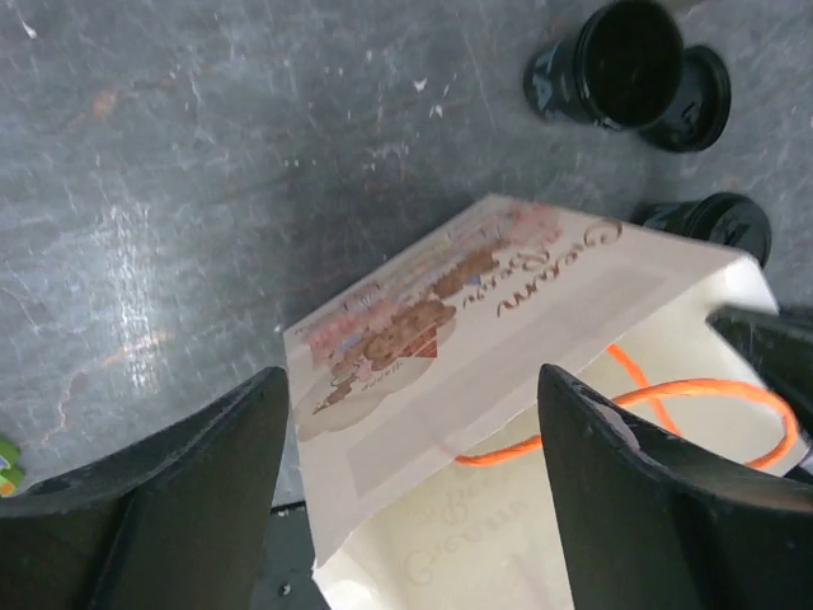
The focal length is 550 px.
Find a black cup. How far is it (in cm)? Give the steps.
Location: (605, 101)
Endpoints: (529, 64), (681, 64)
Size in pixels = 681 - 529 = 152 px
True size ~ 11.5 cm
Distance = focal length * true size / size in pixels = 550 * 11.5 / 152 = 41.6 cm
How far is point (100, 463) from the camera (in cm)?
8.3
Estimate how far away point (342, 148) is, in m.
0.432
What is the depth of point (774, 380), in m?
0.235
